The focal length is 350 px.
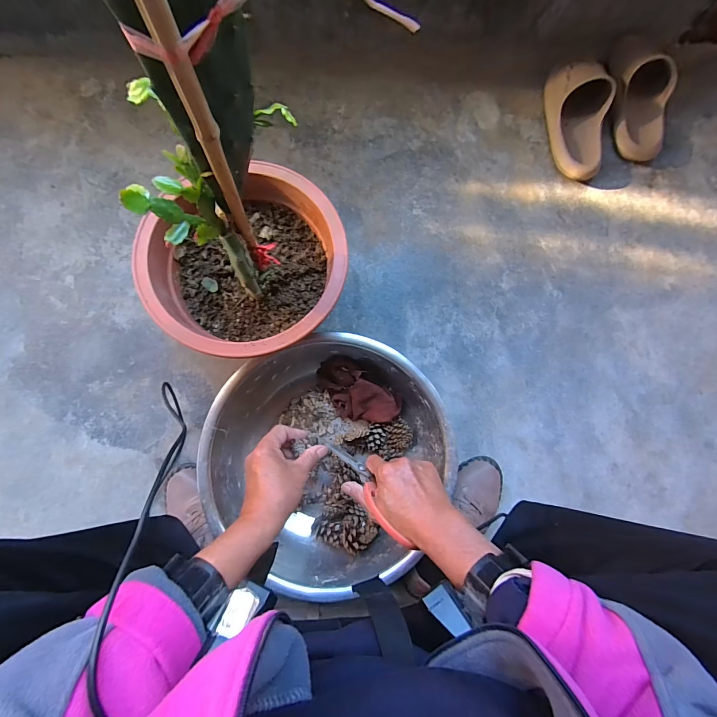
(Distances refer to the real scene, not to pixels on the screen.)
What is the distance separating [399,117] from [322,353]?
0.53m

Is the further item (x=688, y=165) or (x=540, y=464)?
(x=688, y=165)

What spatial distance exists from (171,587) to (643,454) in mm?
762

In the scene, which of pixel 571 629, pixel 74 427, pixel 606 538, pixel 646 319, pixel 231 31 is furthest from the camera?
pixel 646 319

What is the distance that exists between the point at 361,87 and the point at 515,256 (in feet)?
1.59

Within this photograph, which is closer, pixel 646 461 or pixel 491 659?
pixel 491 659

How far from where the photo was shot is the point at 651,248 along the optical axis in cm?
68.8

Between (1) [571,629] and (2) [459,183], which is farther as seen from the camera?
(2) [459,183]

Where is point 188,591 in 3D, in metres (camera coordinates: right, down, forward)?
(-0.140, 0.191, 0.287)

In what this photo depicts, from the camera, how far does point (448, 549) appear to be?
34.2 cm

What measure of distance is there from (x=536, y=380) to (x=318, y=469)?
0.43 m

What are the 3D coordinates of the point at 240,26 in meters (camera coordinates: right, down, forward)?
(-0.073, -0.205, 0.215)

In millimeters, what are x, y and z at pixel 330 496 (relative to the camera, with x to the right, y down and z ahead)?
(-45, 227, 572)

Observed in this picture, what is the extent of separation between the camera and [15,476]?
57.3 cm

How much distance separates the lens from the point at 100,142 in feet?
2.26

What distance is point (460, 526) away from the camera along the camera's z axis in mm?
358

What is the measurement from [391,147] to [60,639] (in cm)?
82.9

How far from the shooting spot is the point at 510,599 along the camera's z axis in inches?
11.26

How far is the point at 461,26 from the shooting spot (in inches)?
28.31

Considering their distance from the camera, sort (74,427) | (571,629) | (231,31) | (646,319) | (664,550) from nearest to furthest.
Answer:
(231,31), (571,629), (664,550), (74,427), (646,319)

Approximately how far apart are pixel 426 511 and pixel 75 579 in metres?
0.34

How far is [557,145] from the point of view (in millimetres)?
696

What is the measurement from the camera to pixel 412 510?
0.38 meters
